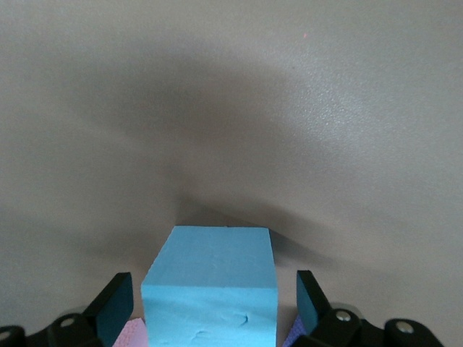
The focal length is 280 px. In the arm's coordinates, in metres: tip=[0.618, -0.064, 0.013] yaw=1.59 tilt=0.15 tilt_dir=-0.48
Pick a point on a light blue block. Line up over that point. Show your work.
Light blue block: pixel (210, 290)
Spot straight below the gripper: (214, 276)
Gap right in the picture ≈ 0.003 m
Gap up in the picture ≈ 0.018 m (measured in the arm's xy plane; from this camera angle, the point appears below the landing spot)
Picture right, in the arm's axes = (cos(yaw), sin(yaw)) = (cos(1.59), sin(1.59)) = (-0.019, 1.000)
Picture up, in the arm's axes = (-sin(yaw), cos(yaw)) = (-1.000, -0.019)
Move = gap right × picture right + gap up × picture up = 0.003 × (-0.019, 1.000) + 0.018 × (-1.000, -0.019) = (-0.018, 0.003) m
New position = tip + move = (0.618, -0.064) + (-0.018, 0.003) = (0.600, -0.061) m
Length of the move = √((-0.018)² + 0.003²) = 0.018 m
Lined up before moving (within 0.02 m)? 0.018 < 0.02, so yes
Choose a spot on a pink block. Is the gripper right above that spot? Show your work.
Pink block: pixel (134, 335)
Spot straight below the gripper: (214, 276)
Gap right in the picture ≈ -0.057 m
Gap up in the picture ≈ -0.054 m
Picture right, in the arm's axes = (cos(yaw), sin(yaw)) = (cos(1.59), sin(1.59)) = (-0.019, 1.000)
Picture up, in the arm's axes = (-sin(yaw), cos(yaw)) = (-1.000, -0.019)
Move = gap right × picture right + gap up × picture up = -0.057 × (-0.019, 1.000) + (-0.054) × (-1.000, -0.019) = (0.055, -0.056) m
New position = tip + move = (0.618, -0.064) + (0.055, -0.056) = (0.673, -0.120) m
Length of the move = √(0.055² + (-0.056)²) = 0.078 m
Lined up (within 0.02 m)? 0.078 ≥ 0.02, so no
